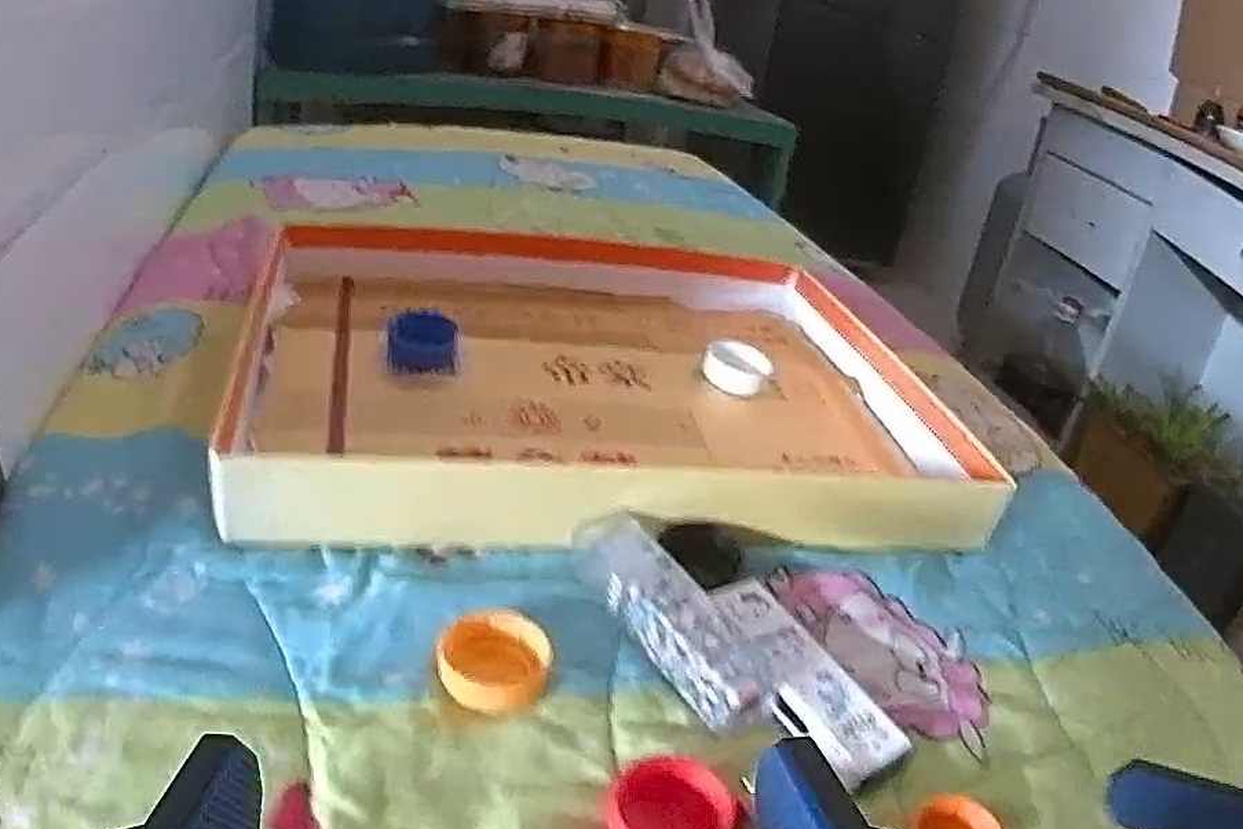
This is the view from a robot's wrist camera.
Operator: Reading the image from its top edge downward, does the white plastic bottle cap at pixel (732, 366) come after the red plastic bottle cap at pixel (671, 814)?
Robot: no
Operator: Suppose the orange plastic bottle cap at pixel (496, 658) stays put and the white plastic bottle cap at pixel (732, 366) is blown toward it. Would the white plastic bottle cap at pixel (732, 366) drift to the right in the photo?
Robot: no
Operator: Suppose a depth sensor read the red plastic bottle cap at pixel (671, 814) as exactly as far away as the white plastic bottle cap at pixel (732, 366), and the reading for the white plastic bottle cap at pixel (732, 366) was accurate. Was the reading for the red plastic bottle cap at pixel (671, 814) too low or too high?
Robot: too high
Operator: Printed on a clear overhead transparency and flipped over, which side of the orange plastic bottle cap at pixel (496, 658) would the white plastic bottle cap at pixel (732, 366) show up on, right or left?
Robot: left
